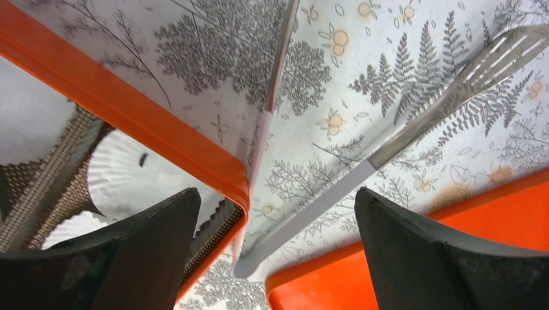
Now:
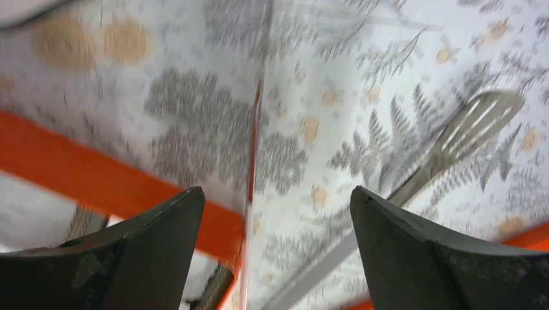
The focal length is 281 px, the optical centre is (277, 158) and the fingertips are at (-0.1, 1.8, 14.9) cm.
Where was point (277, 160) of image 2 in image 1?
[299, 74]
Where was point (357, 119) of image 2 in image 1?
[387, 40]
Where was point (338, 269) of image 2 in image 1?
[339, 204]
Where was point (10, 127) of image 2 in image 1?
out of view
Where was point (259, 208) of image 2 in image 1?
[271, 129]
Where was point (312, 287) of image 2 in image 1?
[311, 222]
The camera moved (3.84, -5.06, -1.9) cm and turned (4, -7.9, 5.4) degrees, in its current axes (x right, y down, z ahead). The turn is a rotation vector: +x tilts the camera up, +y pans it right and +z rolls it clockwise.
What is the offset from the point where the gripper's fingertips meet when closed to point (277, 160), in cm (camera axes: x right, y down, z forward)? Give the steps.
Same point in image 1: (299, 74)
Lens distortion: small
Corrected for the turn = (299, 74) rotated by (-4, 7.9, -5.4) degrees = (331, 90)
Disparity in y = 90 - 160 = -70 px
Pixels from centre = 90 - 158 = -68 px
Depth = (focal length * move down - pixels from centre * move ahead) / disparity = (281 * (-5.06) - (-68) * (-1.9)) / (-70) = (-1421.86 - 129.2) / (-70) = -1551.06 / (-70) = 22.2 cm
Right of the camera = (x - centre x) * depth / focal length = (277 - 277) * 22.2 / 281 = 0.0 cm
Down from the camera = (y - centre y) * depth / focal length = (160 - 158) * 22.2 / 281 = 0.2 cm
From the fingertips = (right, down, depth) - fingertips = (0.0, 0.2, 22.2) - (-0.1, 1.8, 14.9) = (0.1, -1.6, 7.3) cm
Is that point where the fingertips would close? no
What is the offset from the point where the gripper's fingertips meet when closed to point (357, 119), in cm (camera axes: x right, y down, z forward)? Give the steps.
Same point in image 1: (387, 40)
Lens distortion: small
Corrected for the turn = (387, 40) rotated by (-4, 7.9, -5.4) degrees = (419, 44)
Disparity in y = 44 - 119 = -75 px
Pixels from centre = 44 - 158 = -114 px
Depth = (focal length * move down - pixels from centre * move ahead) / disparity = (281 * (-5.06) - (-114) * (-1.9)) / (-75) = (-1421.86 - 216.6) / (-75) = -1638.46 / (-75) = 21.8 cm
Right of the camera = (x - centre x) * depth / focal length = (357 - 277) * 21.8 / 281 = 6.2 cm
Down from the camera = (y - centre y) * depth / focal length = (119 - 158) * 21.8 / 281 = -3.0 cm
From the fingertips = (right, down, depth) - fingertips = (6.2, -3.0, 21.8) - (-0.1, 1.8, 14.9) = (6.3, -4.8, 6.9) cm
Is that point where the fingertips would close? no
